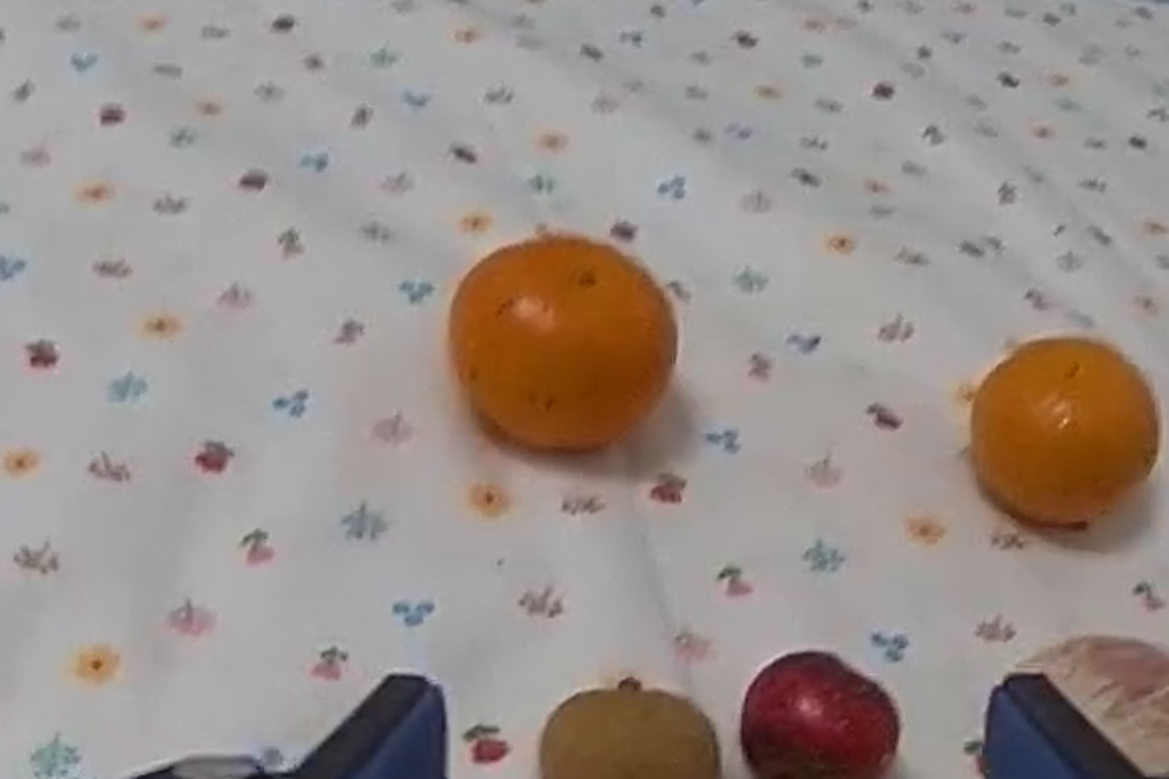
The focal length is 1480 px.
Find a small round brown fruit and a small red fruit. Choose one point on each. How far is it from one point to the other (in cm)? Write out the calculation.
Small round brown fruit: pixel (625, 764), depth ~ 21.4 cm
Small red fruit: pixel (814, 718), depth ~ 22.7 cm
Gap in the image plane ~ 2.9 cm
Depth gap = 22.7 - 21.4 = 1.3 cm
Distance = sqrt(gap in the image plane**2 + depth gap**2) = sqrt(2.9**2 + 1.3**2) = 3.2 cm
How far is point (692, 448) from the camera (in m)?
0.302
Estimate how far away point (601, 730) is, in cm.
21.6
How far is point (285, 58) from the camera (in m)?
0.386
